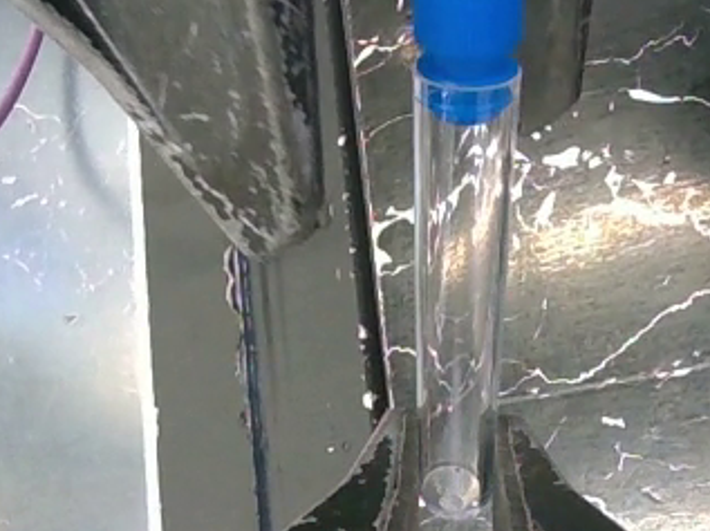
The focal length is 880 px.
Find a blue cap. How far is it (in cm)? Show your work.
Position in the image: (469, 14)
Endpoints: (413, 38), (520, 38)
Size in the image = 520 - 413 = 107 px
Actual size ~ 1.2 cm
Depth = focal length * actual size / size in the image = 880 * 1.2 / 107 = 9.9 cm
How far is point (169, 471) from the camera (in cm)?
39.9
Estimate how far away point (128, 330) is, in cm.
42.4
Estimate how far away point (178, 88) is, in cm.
9.5
